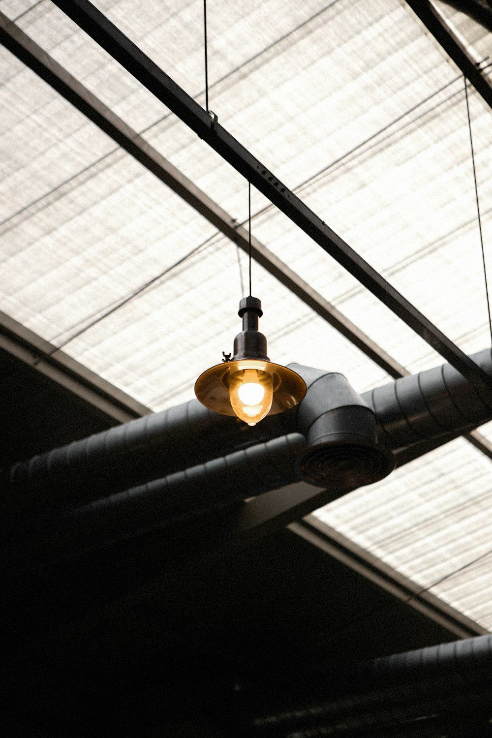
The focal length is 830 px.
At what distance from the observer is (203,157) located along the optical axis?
9438mm

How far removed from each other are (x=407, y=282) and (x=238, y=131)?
3.19 metres

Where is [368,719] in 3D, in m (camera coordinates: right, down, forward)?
(2.56, 7.33, 17.30)

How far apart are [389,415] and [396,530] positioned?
6.98 m

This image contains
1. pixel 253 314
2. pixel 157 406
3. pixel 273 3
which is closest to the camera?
pixel 253 314

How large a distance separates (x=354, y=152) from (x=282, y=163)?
86 centimetres

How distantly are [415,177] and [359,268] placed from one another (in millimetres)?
3466

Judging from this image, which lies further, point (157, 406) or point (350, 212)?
point (157, 406)

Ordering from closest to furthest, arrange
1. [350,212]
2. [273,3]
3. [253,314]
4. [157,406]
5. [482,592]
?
[253,314], [273,3], [350,212], [157,406], [482,592]

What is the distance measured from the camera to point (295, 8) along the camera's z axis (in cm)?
843

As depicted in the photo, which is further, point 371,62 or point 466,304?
point 466,304

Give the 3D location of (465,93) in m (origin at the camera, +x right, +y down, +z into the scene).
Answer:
(2.49, -3.13, 9.39)

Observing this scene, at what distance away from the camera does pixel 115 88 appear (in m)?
8.70

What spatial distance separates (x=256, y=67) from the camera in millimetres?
8758

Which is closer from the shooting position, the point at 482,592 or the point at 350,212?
the point at 350,212

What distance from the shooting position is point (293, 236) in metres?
10.3

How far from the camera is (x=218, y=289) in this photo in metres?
10.8

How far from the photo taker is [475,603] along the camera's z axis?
1861 cm

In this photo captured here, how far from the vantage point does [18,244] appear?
10.1 meters

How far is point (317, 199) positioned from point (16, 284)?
392cm

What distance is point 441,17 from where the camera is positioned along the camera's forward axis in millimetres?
8633

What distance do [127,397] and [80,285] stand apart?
2.25 meters

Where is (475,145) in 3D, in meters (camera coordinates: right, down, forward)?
(2.72, -2.65, 9.80)
